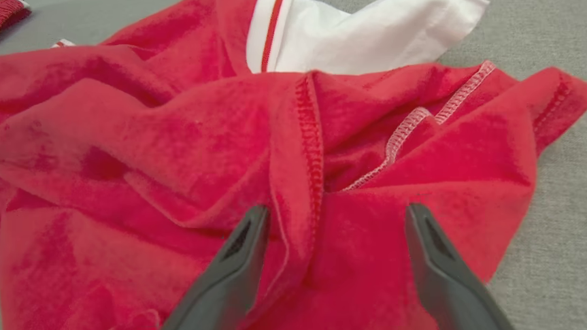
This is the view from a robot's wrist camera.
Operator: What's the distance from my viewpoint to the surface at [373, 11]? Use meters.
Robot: In this image, the depth of the surface at [373, 11] is roughly 0.161 meters.
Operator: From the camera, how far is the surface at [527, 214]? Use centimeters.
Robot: In this image, the depth of the surface at [527, 214] is roughly 12.7 centimeters.
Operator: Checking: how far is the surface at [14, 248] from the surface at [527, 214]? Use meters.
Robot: The surface at [527, 214] lies at a distance from the surface at [14, 248] of about 0.216 meters.
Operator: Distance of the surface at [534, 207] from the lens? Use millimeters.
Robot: In camera coordinates, the surface at [534, 207] has a depth of 127 millimeters.
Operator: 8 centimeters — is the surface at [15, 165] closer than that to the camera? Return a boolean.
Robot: False
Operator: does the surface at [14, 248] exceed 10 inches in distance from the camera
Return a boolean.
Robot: False
